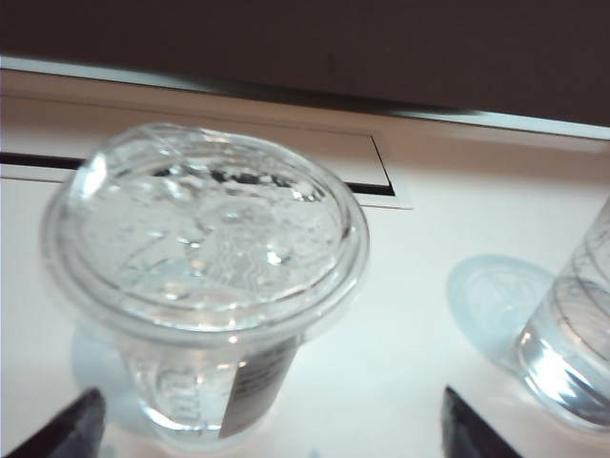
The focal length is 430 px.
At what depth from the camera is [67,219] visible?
4.65 inches

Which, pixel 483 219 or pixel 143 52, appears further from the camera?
pixel 143 52

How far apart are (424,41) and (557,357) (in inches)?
11.96

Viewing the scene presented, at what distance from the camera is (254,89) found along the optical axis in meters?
0.426

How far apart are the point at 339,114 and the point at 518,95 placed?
18.8 centimetres

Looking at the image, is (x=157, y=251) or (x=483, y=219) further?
(x=483, y=219)

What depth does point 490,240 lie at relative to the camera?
32.6 cm

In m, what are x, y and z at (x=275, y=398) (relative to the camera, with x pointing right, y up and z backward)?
(-0.017, -0.078, -0.200)

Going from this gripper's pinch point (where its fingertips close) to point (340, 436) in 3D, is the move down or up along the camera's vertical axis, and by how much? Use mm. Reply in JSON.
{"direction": "down", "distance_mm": 54}

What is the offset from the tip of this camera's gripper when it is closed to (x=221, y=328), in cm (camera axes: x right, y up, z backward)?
(-1.4, 1.3, -1.3)

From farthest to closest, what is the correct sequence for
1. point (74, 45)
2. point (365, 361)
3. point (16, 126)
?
1. point (74, 45)
2. point (16, 126)
3. point (365, 361)

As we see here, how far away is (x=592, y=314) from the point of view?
0.191m

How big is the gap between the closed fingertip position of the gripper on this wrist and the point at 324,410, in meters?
0.118

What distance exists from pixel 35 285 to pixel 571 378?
272mm

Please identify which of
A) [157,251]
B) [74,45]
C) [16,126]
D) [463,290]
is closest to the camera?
[157,251]

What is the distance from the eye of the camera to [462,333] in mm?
253

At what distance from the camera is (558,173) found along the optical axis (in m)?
0.428

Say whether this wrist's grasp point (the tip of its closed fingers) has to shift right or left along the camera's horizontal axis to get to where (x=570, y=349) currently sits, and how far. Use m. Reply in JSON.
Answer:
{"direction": "right", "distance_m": 0.130}

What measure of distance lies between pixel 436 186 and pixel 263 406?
10.10 inches

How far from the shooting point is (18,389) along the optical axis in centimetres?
18.5

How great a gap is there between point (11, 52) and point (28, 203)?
194mm

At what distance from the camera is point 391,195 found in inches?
13.70

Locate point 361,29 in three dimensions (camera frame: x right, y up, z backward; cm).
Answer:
(4.3, 18.0, -38.9)

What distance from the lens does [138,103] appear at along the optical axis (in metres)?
0.387

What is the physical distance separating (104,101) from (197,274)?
325 mm

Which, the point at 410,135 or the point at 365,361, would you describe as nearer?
the point at 365,361

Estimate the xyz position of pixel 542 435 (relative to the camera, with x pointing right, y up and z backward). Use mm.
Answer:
(112, -100, -212)
